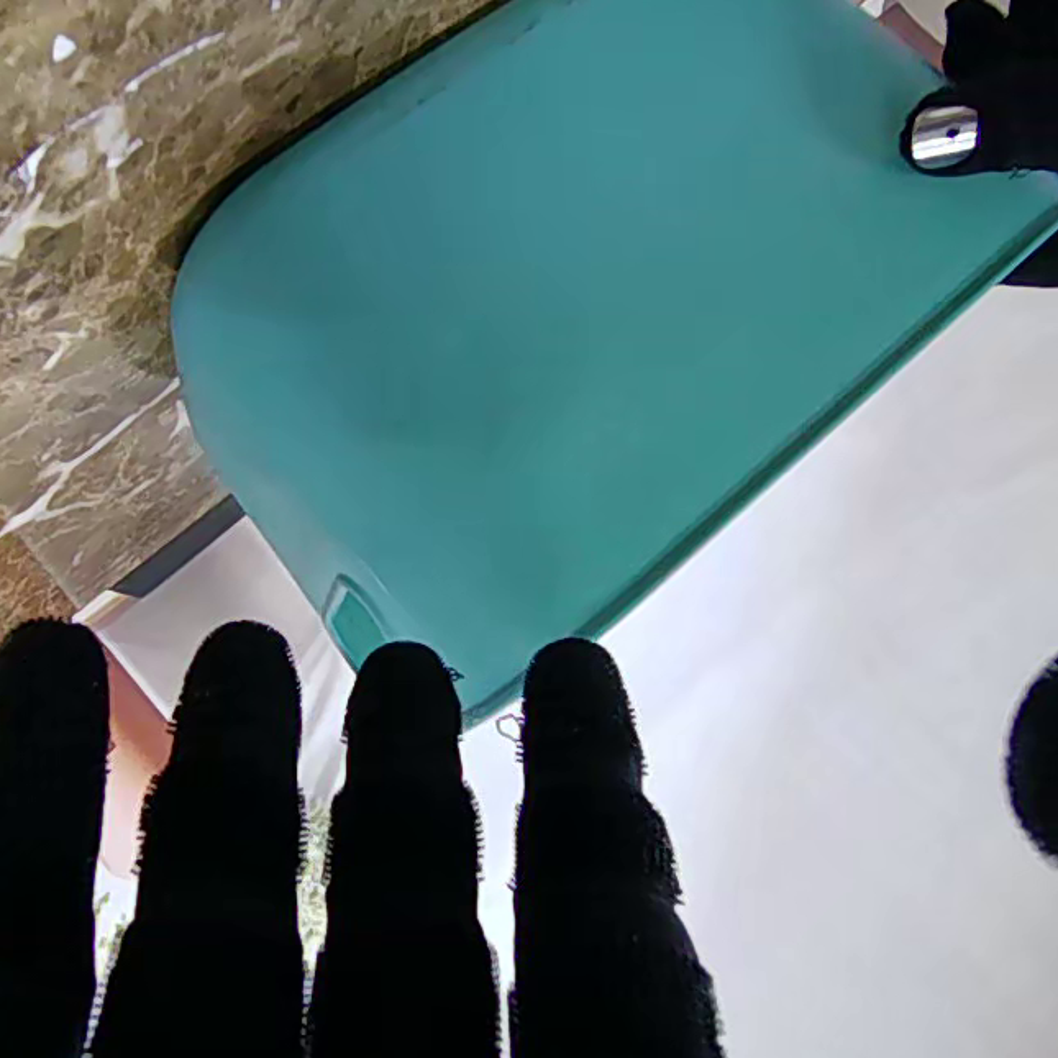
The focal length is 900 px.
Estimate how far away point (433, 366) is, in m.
0.215
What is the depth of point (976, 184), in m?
0.234
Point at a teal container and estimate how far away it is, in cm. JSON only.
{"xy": [574, 276], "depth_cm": 22.1}
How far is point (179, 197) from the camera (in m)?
0.219
